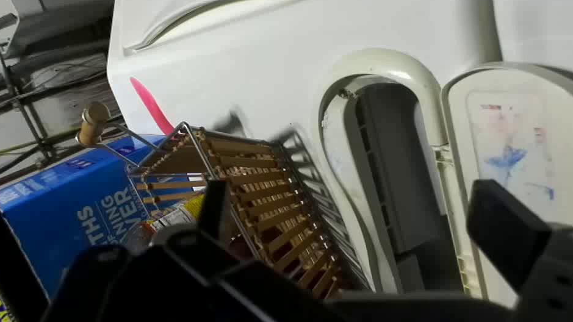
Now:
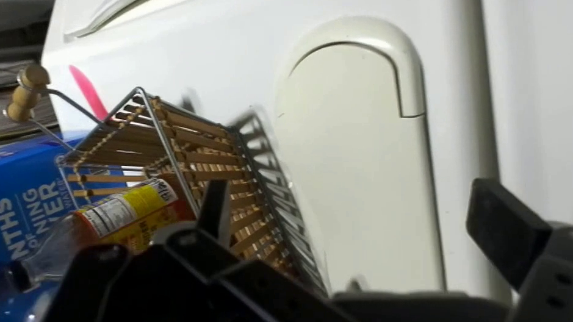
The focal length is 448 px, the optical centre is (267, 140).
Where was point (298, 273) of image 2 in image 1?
[347, 276]
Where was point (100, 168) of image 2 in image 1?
[166, 176]
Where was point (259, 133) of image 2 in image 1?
[301, 148]
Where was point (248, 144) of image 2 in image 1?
[292, 157]
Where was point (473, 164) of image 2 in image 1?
hidden
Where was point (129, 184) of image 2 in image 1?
[194, 189]
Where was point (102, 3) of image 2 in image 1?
[153, 20]
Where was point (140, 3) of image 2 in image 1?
[186, 22]
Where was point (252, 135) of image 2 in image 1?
[295, 149]
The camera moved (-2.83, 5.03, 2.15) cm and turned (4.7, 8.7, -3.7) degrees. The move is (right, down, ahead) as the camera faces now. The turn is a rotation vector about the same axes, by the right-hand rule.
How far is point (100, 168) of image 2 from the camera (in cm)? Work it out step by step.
Same point in image 1: (166, 176)
Lens distortion: small
Corrected for the turn = (166, 176) rotated by (-4.7, -8.7, 3.7) degrees = (86, 207)
Disparity in y = 207 - 168 = 39 px
Pixels from centre = 207 - 140 = 67 px
Depth = (focal length * move down - pixels from centre * move ahead) / disparity = (448 * 5.03 - 67 * 2.15) / 39 = (2253.44 - 144.05) / 39 = 2109.39 / 39 = 54.1 cm
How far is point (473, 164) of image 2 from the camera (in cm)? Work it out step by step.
Same point in image 1: hidden, so can't triangulate
Depth: about 28.3 cm
